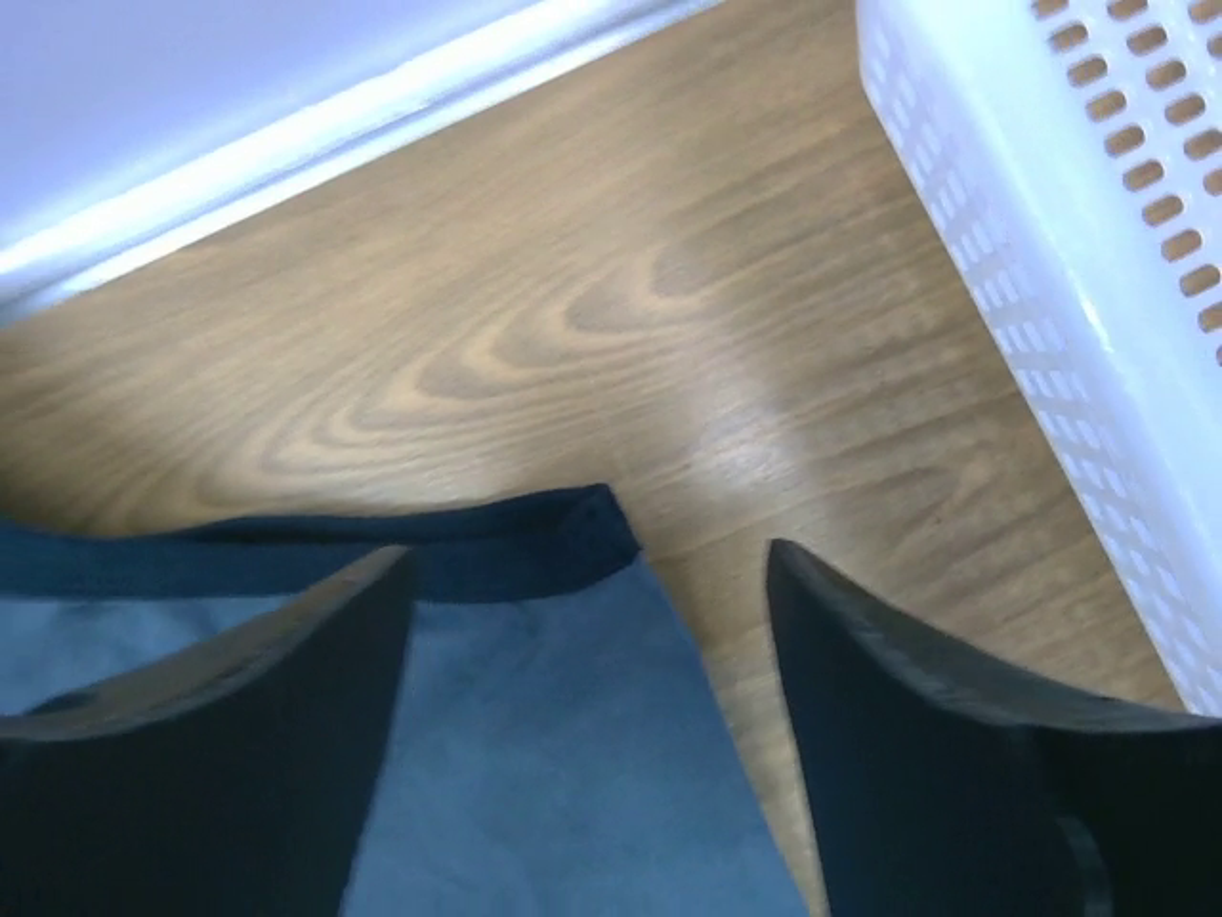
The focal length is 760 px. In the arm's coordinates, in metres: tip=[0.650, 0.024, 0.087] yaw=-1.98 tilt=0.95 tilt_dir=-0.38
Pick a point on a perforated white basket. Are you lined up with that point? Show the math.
Perforated white basket: pixel (1054, 125)
Spot straight below the gripper: (602, 552)
Offset right in the picture ≈ 0.066 m
Offset up in the picture ≈ 0.058 m
Picture right, in the arm's axes = (cos(yaw), sin(yaw)) = (cos(-1.98), sin(-1.98)) = (-0.398, -0.917)
Picture up, in the arm's axes = (-sin(yaw), cos(yaw)) = (0.917, -0.398)
Move = offset right × picture right + offset up × picture up = 0.066 × (-0.398, -0.917) + 0.058 × (0.917, -0.398) = (0.027, -0.084) m
Target = tip + move = (0.650, 0.024) + (0.027, -0.084) = (0.677, -0.060) m
Length of the move = √(0.027² + (-0.084)²) = 0.088 m
Lined up (within 0.02 m)? 0.088 ≥ 0.02, so no
